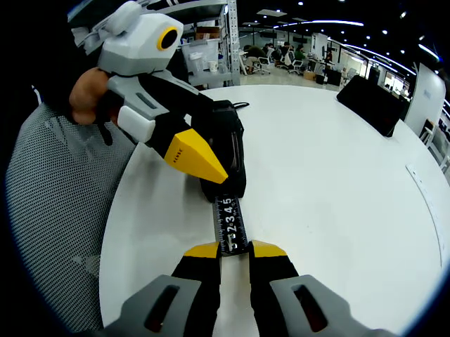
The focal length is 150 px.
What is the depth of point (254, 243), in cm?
10.1
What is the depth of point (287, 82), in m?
2.898
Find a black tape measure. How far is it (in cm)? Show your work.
Pixel: (230, 228)
Edges: (215, 227), (242, 222)
Size in pixels = √((242 - 215)² + (227 - 222)²) = 27 px
Real size ≈ 2.3 cm
Distance = focal length · real size / size in pixels = 150 · 2.3 / 27 = 12.8 cm
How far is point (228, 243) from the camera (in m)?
0.111
